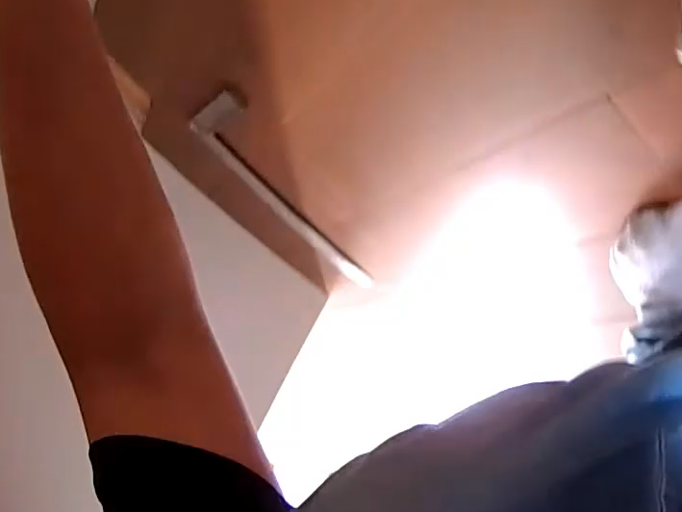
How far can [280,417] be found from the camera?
0.781 metres

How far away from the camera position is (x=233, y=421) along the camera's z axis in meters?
0.309

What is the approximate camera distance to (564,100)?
1.242 ft

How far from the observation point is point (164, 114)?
70.6 centimetres

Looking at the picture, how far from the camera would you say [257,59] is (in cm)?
51.4

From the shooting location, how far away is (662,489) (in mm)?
249

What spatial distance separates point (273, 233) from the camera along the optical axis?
80.0 cm

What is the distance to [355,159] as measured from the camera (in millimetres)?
566
